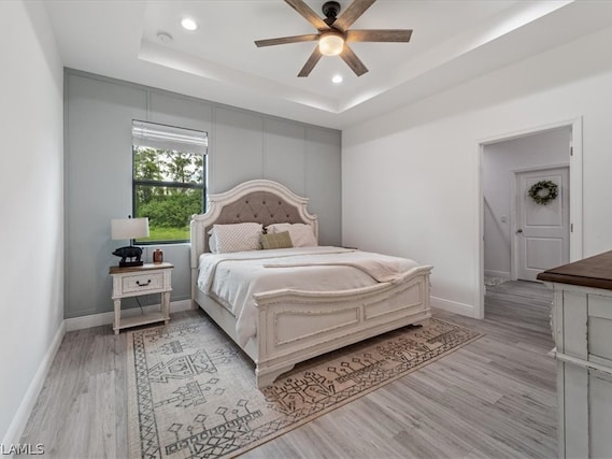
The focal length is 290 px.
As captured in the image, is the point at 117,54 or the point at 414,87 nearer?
the point at 117,54

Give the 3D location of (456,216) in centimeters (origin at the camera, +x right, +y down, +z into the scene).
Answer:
(189, -16, 357)

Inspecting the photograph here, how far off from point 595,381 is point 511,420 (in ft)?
3.46

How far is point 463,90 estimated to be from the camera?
349 cm

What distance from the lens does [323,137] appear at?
5.14 m

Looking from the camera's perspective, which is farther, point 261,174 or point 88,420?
point 261,174

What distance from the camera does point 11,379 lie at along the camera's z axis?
1.53 metres

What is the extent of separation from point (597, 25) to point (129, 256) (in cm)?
495

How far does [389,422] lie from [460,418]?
43 cm

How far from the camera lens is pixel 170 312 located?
3.67 meters

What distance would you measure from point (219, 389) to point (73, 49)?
3.33 m

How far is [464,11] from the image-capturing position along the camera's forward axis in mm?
2544

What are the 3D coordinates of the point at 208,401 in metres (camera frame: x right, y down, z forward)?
(-0.64, 1.12, 1.90)

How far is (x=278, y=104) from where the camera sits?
4.12 metres

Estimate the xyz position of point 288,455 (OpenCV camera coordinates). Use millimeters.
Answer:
(-86, 1138, 1456)

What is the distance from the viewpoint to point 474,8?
2.50 metres

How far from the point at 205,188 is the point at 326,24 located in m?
2.53

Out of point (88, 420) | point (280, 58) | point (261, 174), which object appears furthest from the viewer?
point (261, 174)

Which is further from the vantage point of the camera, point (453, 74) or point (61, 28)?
point (453, 74)

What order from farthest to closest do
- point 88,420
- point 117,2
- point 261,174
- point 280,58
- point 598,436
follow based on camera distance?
point 261,174, point 280,58, point 117,2, point 88,420, point 598,436

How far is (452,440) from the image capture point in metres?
1.53

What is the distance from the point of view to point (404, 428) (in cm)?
162

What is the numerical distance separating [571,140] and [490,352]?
2.14 m
